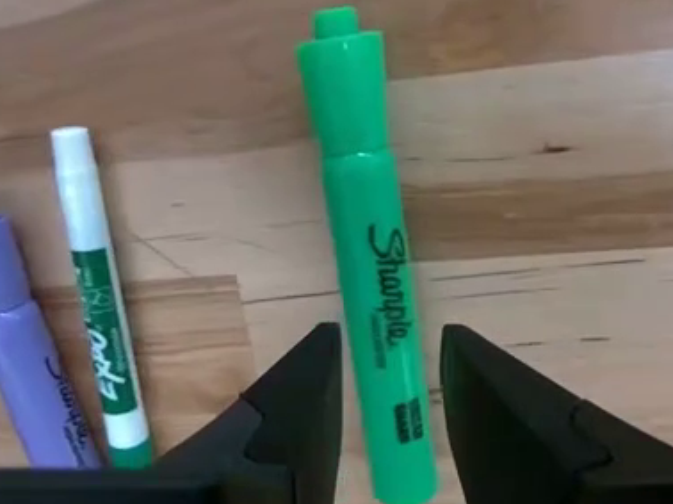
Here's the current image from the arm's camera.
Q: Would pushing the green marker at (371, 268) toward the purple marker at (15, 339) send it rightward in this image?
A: no
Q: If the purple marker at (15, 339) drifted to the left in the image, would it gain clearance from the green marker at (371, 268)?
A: yes
